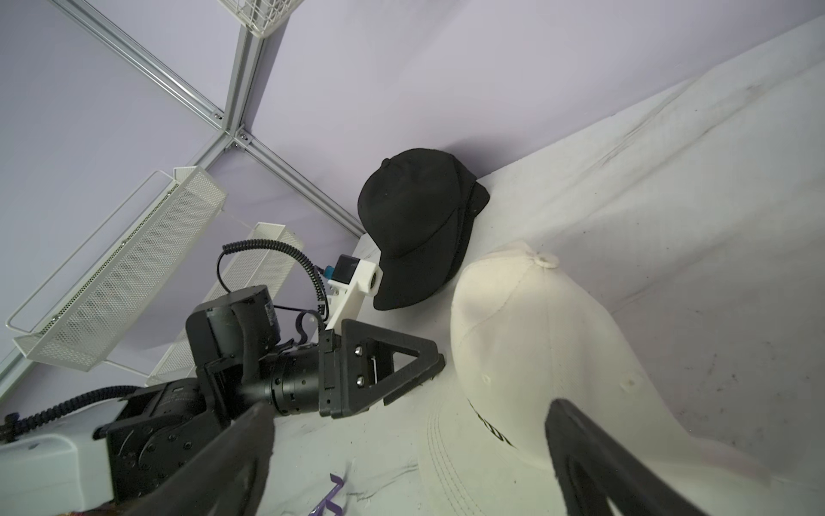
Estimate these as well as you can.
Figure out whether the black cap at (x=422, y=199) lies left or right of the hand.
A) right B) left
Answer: A
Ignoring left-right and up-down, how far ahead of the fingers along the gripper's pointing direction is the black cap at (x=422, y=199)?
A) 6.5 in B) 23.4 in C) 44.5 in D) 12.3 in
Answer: D
